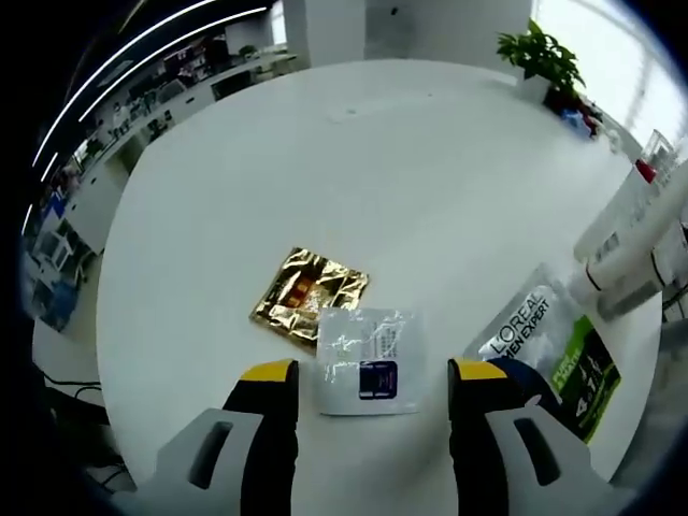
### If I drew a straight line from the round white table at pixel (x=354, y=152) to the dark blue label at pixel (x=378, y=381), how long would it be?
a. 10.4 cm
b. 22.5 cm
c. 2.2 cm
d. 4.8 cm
b

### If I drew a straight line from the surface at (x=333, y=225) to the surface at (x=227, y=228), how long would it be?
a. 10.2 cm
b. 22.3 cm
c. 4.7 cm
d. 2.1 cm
a

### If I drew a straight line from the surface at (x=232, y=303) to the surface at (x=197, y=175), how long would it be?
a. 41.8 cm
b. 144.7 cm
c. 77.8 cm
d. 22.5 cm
d

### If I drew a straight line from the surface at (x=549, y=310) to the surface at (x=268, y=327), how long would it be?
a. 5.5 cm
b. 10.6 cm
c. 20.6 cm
c

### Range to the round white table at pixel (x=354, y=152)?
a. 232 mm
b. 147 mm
a

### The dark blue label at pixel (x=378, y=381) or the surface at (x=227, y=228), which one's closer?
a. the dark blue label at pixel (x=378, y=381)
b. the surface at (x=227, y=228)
a

